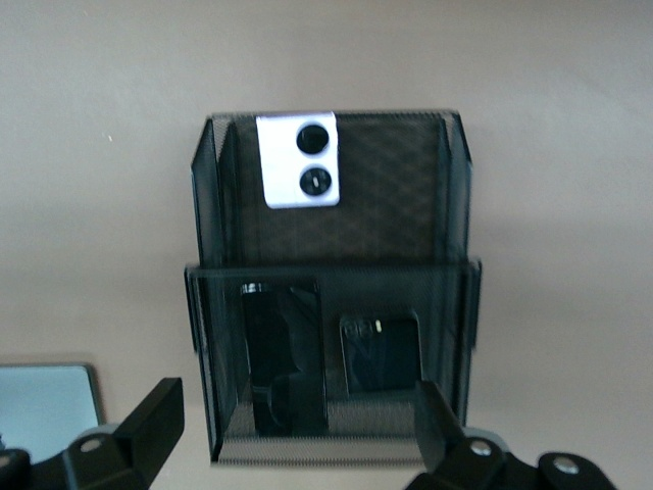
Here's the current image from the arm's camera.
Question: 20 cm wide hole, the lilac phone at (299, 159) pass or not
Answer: Yes.

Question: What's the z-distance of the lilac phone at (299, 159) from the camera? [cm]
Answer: Approximately 37.4 cm.

